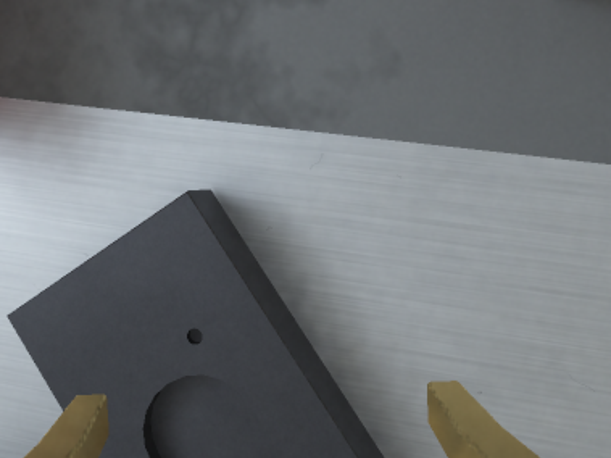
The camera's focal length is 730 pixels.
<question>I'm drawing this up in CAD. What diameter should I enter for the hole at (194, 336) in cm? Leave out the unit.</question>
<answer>0.5</answer>
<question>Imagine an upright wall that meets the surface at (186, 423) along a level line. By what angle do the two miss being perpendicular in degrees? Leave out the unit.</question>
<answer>0</answer>
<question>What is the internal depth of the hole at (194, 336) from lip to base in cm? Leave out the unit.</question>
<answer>0.3</answer>
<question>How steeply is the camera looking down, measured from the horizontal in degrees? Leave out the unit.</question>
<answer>82</answer>
